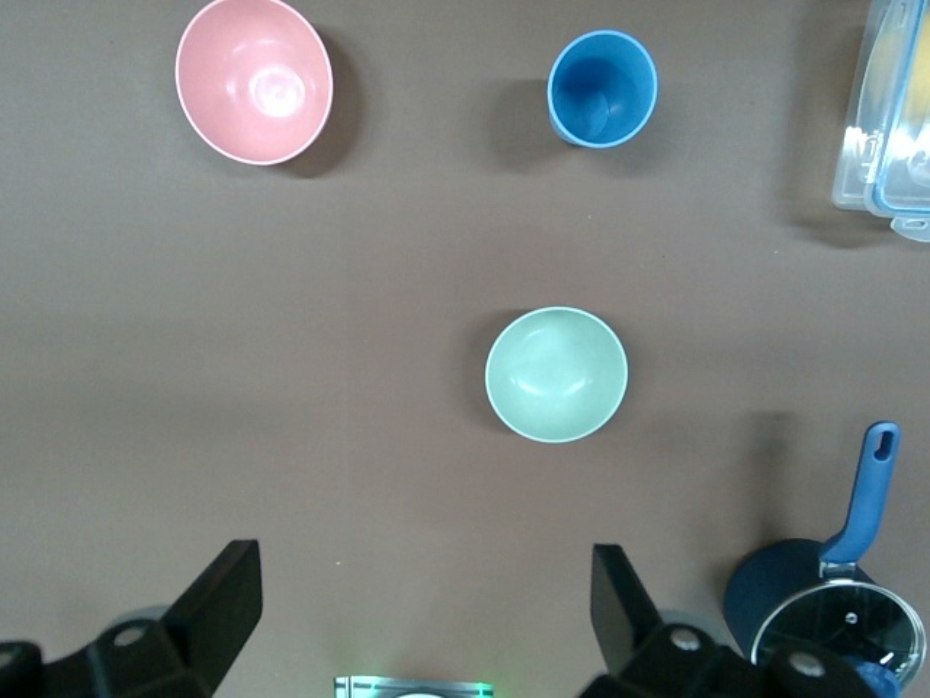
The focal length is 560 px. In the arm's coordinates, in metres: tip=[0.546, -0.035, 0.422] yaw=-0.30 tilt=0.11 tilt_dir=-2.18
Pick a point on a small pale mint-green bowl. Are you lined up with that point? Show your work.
Small pale mint-green bowl: pixel (557, 372)
Going straight down, the gripper lands at: (467, 318)
Gap right in the image ≈ 0.091 m
Gap up in the image ≈ -0.055 m
Image right, in the arm's axes = (cos(yaw), sin(yaw)) = (cos(-0.30), sin(-0.30)) = (0.955, -0.296)
Image up, in the arm's axes = (-sin(yaw), cos(yaw)) = (0.296, 0.955)
Move = gap right × image right + gap up × image up = 0.091 × (0.955, -0.296) + (-0.055) × (0.296, 0.955) = (0.071, -0.079) m
New position = tip + move = (0.546, -0.035) + (0.071, -0.079) = (0.617, -0.114) m
Distance to move = √(0.071² + (-0.079)²) = 0.106 m
Lined up (within 0.02 m)? 0.106 ≥ 0.02, so no
